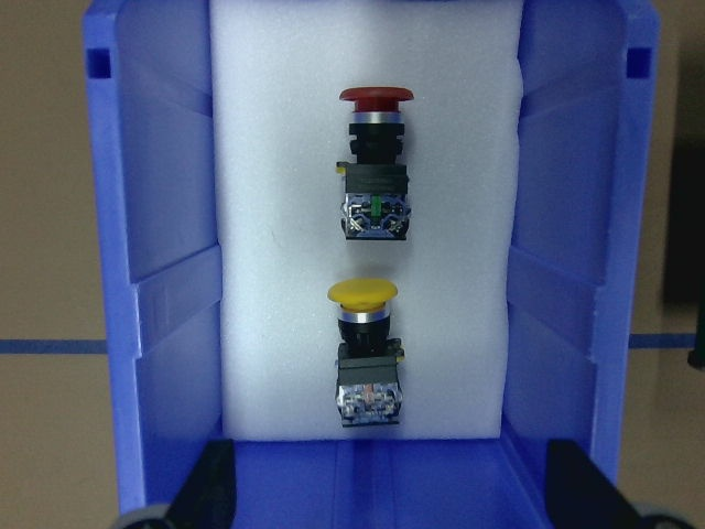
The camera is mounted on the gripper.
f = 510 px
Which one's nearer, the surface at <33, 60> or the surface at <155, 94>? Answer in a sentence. The surface at <155, 94> is nearer the lens.
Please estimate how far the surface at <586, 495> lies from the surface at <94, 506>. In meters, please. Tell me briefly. roughly 0.359 m
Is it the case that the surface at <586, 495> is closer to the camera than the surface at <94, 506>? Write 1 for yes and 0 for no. 1
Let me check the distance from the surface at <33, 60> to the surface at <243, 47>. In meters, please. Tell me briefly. Straight line: 0.139 m.
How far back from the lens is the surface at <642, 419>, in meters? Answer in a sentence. I'd say 0.349 m.
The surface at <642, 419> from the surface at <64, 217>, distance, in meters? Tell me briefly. ~0.407 m
